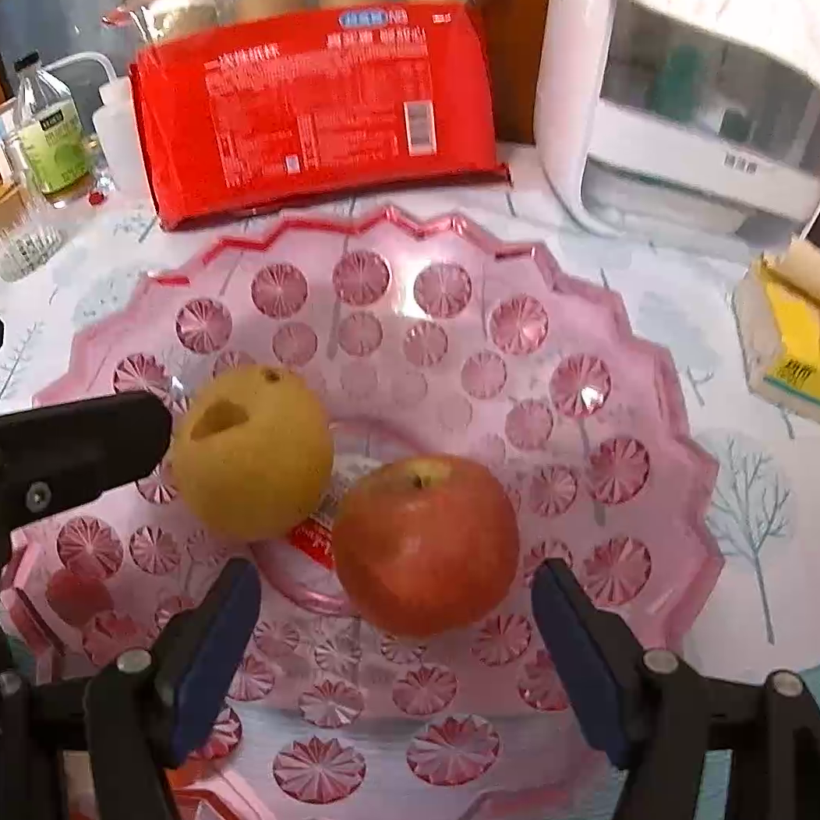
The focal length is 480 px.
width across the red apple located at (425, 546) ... 64 mm
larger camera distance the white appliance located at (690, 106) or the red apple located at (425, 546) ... the white appliance
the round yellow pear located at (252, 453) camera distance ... 167 mm
